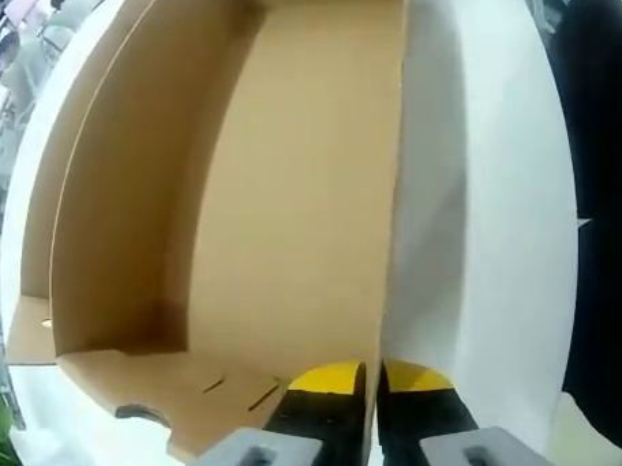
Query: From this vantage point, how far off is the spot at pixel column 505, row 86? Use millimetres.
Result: 138 mm
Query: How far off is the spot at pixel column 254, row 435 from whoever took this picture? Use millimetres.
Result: 58 mm
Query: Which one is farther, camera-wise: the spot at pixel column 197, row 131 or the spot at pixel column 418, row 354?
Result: the spot at pixel column 197, row 131
